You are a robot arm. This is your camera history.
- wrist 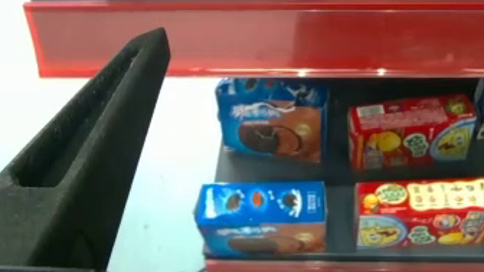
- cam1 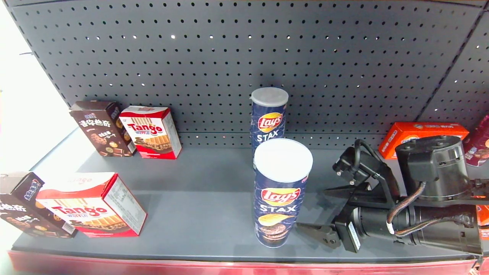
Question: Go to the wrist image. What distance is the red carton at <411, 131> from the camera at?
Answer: 55.6 cm

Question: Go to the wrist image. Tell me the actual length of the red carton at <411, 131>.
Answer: 15.1 cm

